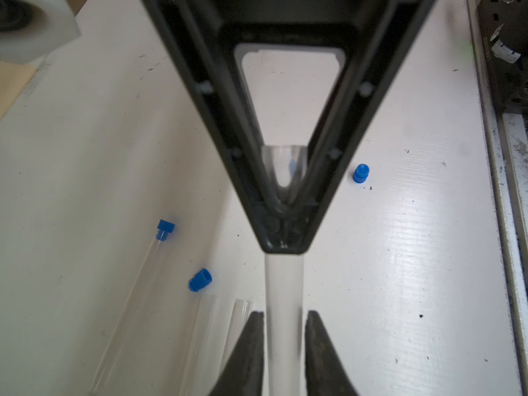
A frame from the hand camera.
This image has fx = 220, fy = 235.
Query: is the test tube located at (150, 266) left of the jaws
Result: Yes
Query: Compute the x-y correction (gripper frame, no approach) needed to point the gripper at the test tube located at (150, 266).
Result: Left by 15.1 cm and down by 8.7 cm
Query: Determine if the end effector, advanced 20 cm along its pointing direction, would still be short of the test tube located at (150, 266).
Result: No
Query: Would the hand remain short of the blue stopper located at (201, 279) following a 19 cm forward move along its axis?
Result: No
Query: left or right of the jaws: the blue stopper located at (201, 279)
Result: Left
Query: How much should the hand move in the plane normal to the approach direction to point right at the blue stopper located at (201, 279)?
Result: Left by 8.5 cm and down by 8.2 cm
